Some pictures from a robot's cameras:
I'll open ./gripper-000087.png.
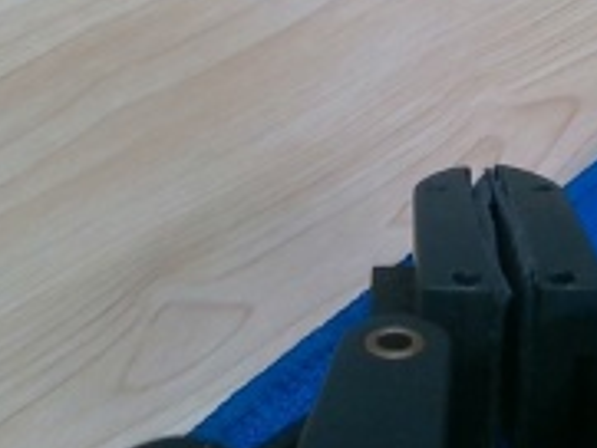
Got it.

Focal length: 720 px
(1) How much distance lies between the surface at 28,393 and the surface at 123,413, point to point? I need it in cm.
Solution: 2.1 cm
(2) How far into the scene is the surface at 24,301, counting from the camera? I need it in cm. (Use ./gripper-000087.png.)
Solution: It's about 16.9 cm away.
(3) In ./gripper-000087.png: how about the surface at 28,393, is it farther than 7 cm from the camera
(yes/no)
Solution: yes
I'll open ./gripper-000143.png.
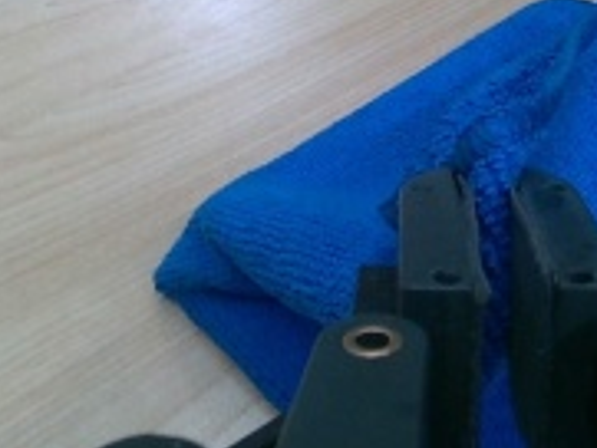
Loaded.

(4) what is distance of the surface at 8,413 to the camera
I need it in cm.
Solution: 17.3 cm or so.
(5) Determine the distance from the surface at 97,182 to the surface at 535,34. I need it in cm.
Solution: 15.0 cm or so.
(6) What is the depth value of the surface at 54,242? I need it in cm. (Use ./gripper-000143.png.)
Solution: About 20.1 cm from the camera.
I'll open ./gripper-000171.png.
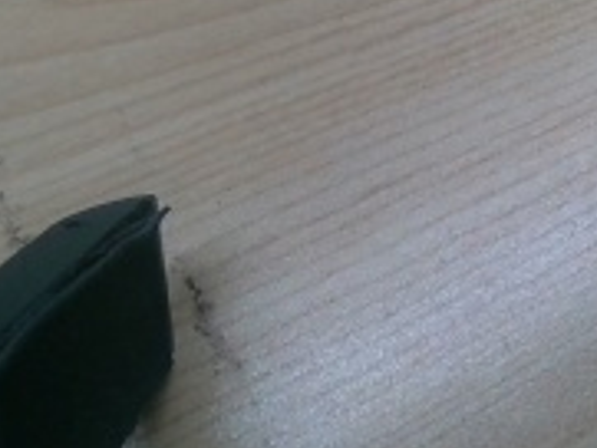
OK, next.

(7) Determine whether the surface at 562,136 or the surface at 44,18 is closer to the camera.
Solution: The nearer one is the surface at 562,136.
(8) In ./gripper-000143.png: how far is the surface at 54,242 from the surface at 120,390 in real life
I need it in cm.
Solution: I'd say 4.8 cm.
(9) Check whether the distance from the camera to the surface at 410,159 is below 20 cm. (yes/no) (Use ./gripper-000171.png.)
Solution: yes
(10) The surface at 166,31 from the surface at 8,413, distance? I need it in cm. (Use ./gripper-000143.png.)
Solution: 13.5 cm
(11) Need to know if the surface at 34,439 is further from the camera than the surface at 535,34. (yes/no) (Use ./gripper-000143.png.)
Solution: no
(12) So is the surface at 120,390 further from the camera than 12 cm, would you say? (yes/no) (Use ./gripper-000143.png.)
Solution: yes
